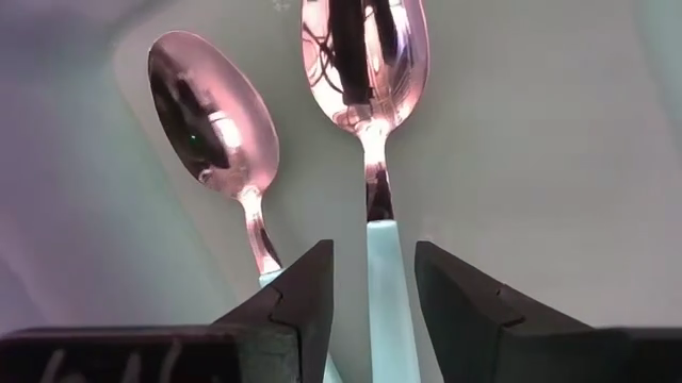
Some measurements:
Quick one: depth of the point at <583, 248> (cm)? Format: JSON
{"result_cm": 11.6}
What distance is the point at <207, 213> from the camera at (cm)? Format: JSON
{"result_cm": 13.1}
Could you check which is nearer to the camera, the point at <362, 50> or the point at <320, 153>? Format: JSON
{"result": "point at <362, 50>"}
